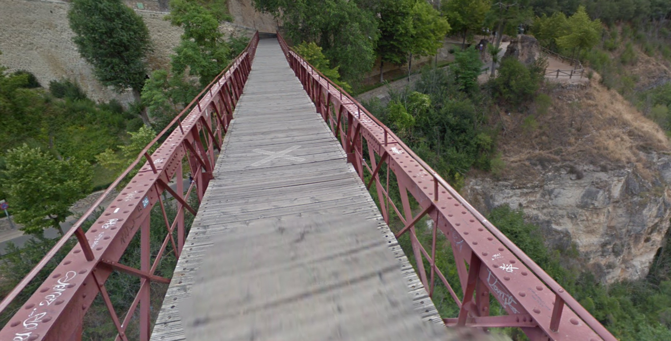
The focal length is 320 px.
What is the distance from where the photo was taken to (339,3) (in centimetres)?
1797

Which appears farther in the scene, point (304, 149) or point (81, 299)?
point (304, 149)

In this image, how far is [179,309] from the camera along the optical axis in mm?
2775

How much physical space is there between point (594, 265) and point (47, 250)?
1111 inches

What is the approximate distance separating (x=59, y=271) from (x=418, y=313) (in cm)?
260

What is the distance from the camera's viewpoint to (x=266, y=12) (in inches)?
920

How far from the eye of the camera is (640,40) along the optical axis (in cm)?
3578

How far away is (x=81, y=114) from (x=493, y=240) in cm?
2929

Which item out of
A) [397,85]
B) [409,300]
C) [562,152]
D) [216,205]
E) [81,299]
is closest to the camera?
[81,299]

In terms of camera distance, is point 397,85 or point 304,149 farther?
point 397,85

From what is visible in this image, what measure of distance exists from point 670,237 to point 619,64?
57.8 ft

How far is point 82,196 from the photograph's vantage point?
49.4 feet

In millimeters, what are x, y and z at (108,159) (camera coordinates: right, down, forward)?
(-11487, -562, 16391)

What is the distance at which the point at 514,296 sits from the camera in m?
1.86

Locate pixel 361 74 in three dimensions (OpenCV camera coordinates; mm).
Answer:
(1710, -6412, 21688)

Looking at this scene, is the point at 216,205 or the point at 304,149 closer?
the point at 216,205

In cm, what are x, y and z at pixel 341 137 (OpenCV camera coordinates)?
(12, -67, 648)

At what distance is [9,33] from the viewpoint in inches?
912

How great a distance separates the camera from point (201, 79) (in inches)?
705

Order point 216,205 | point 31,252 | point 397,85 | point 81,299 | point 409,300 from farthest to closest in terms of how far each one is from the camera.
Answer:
point 397,85 → point 31,252 → point 216,205 → point 409,300 → point 81,299

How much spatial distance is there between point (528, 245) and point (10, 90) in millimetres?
30576

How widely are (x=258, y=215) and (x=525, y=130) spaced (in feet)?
72.0

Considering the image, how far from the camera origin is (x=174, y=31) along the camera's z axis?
960 inches
